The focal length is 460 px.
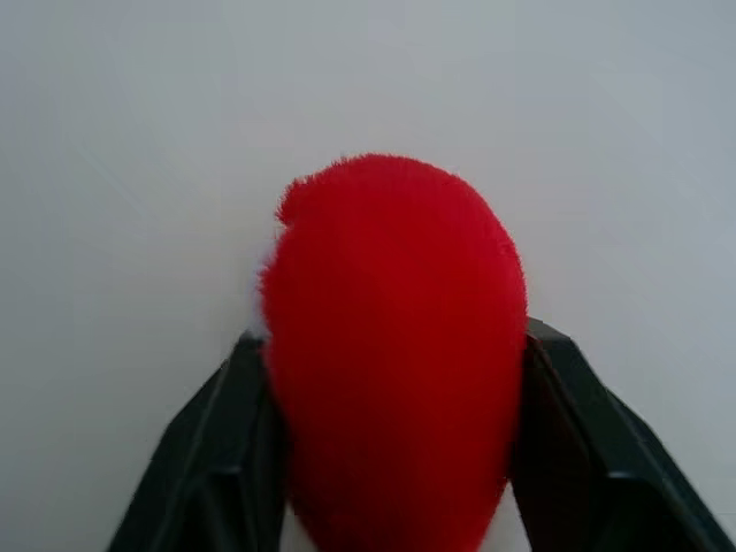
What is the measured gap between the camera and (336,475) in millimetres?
65

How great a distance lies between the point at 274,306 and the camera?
0.224 feet

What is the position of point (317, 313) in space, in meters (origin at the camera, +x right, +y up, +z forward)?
(-0.006, -0.005, 0.064)

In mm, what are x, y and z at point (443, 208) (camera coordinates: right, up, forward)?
(13, 10, 69)

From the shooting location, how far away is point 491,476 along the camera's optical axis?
69mm

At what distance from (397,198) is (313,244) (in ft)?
0.048

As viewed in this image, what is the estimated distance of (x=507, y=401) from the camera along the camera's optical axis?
0.228 ft

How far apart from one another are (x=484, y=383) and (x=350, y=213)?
0.032m

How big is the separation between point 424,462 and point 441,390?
10mm

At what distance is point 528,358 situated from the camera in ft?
0.236

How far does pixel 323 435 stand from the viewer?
0.215 ft

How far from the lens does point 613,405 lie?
0.062 meters

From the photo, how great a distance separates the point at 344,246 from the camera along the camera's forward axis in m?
0.063

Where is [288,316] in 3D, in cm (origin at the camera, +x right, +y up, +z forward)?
(-1.1, -0.6, 6.6)

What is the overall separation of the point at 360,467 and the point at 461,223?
0.039 m

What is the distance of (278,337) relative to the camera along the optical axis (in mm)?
67

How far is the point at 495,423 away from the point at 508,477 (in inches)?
0.52

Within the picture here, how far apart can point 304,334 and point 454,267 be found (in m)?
0.024
